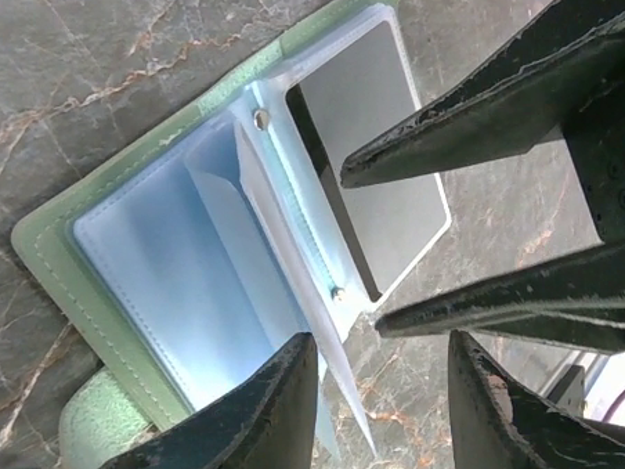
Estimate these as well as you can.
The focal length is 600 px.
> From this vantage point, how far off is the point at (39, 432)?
14.1 centimeters
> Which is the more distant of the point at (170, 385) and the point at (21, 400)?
The point at (170, 385)
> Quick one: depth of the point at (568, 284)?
12.8 centimeters
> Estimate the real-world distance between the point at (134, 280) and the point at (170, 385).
3.1 centimeters
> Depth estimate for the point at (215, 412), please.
9.5 centimeters
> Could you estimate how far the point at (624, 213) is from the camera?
15.6 centimeters
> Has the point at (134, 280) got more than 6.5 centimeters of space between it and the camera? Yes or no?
Yes
